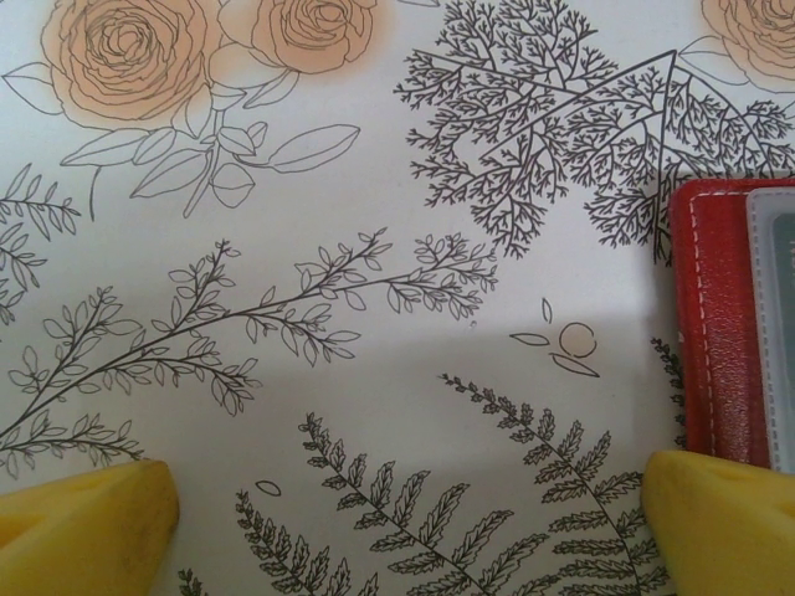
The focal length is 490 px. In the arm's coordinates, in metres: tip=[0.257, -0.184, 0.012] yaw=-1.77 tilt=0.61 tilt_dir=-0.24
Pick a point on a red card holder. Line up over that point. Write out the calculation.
Red card holder: at (724, 400)
Going straight down, the gripper lands at: (410, 474)
Offset right in the image ~ 0.058 m
Offset up in the image ~ 0.014 m
Image right, in the arm's axes = (cos(yaw), sin(yaw)) = (cos(-1.77), sin(-1.77)) = (-0.198, -0.980)
Image up, in the arm's axes = (-sin(yaw), cos(yaw)) = (0.980, -0.198)
Move = offset right * image right + offset up * image up = 0.058 * (-0.198, -0.980) + 0.014 * (0.980, -0.198) = (0.002, -0.060) m
New position = tip + move = (0.257, -0.184) + (0.002, -0.060) = (0.259, -0.244) m
Distance to move = sqrt(0.002**2 + (-0.060)**2) = 0.060 m
Lined up to begin with (within 0.02 m)? 0.060 >= 0.02, so no
